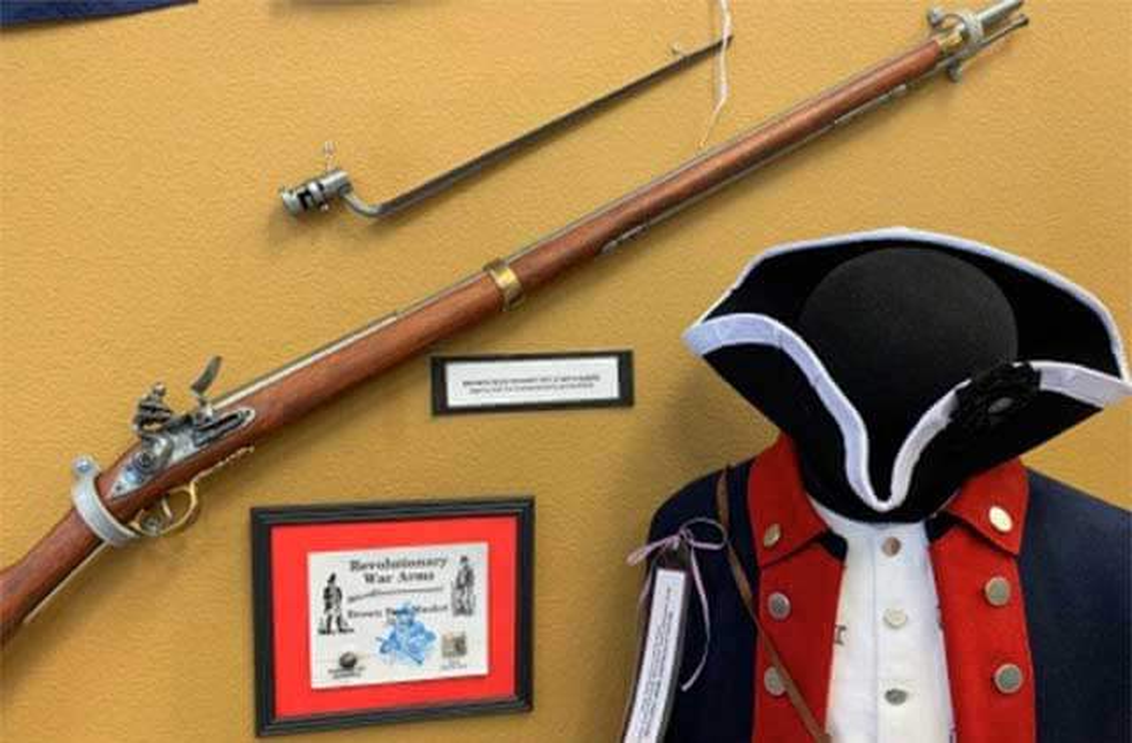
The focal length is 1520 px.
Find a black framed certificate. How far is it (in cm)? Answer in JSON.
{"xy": [390, 612], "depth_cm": 159.1}
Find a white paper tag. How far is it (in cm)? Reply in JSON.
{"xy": [531, 382], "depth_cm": 159.8}
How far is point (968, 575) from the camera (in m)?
1.337
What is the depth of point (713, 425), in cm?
164.7
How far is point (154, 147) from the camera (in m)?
1.505
